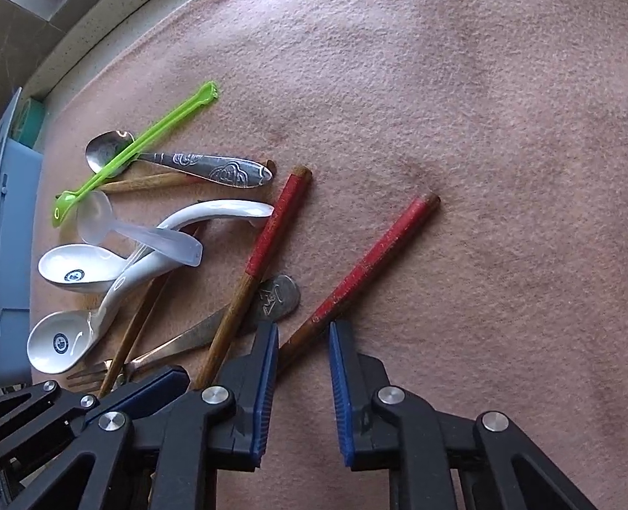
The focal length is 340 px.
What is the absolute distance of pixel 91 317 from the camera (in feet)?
0.590

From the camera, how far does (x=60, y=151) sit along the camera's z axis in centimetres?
24.1

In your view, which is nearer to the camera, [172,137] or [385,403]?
[385,403]

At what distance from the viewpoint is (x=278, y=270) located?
0.136 metres

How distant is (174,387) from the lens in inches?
5.37

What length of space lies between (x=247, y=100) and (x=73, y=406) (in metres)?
0.167

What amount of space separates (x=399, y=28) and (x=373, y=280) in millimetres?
112

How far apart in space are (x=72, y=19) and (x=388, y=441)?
544mm

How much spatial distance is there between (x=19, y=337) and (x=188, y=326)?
9.07 inches

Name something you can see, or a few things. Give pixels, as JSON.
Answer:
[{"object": "blue plastic rack", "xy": [5, 255]}]

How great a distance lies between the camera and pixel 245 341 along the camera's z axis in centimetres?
13.8

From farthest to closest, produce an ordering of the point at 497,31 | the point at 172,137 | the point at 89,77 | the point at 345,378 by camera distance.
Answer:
1. the point at 89,77
2. the point at 172,137
3. the point at 497,31
4. the point at 345,378

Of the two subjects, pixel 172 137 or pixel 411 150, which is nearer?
pixel 411 150

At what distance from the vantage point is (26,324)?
23.4 centimetres

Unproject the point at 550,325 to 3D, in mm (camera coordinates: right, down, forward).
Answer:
(78, 24, 91)

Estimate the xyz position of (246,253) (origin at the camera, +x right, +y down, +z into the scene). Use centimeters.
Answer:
(-2.9, -0.1, 14.3)

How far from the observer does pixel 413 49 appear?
0.122m

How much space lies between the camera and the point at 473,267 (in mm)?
106
